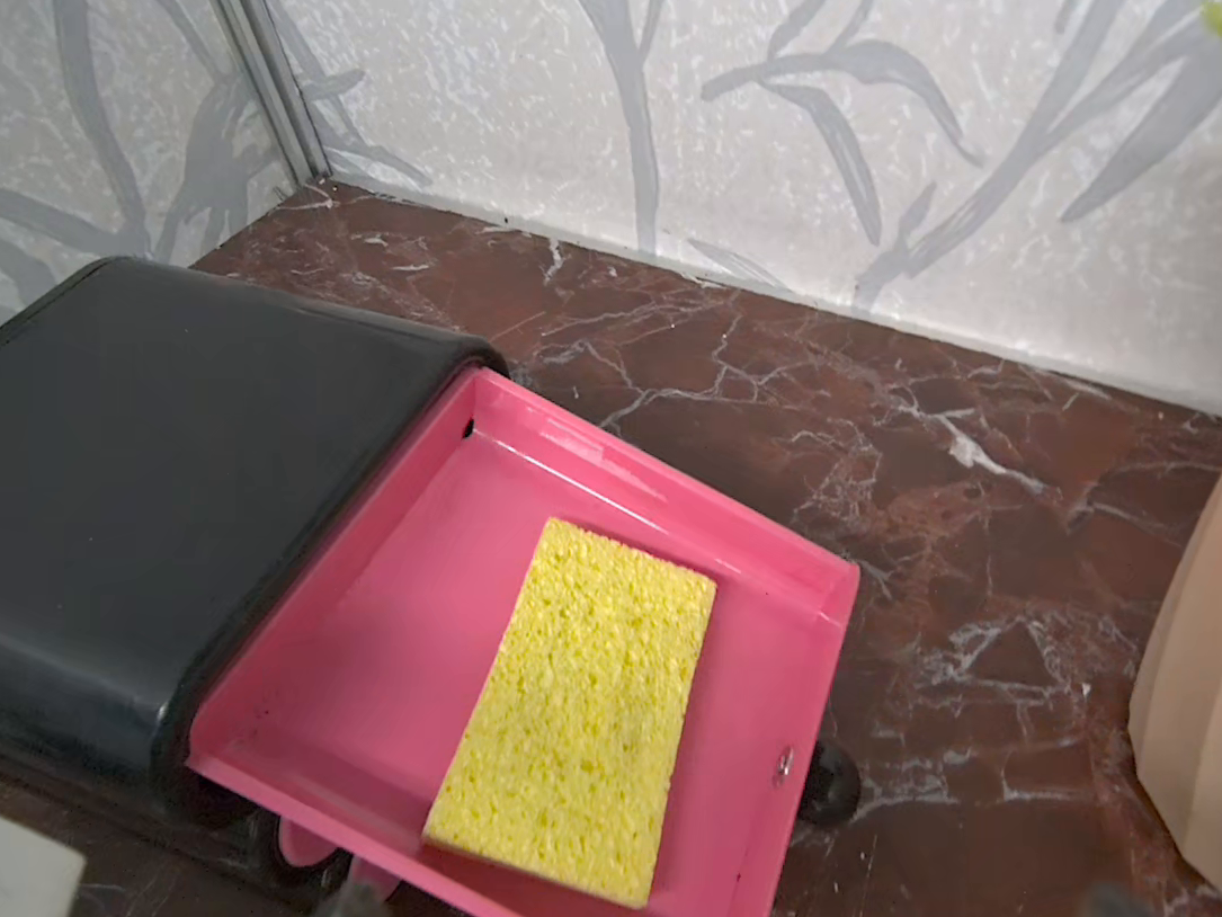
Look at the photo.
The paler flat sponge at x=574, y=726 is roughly 0.07 m across.
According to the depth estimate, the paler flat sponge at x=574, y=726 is 0.28 m from the camera.
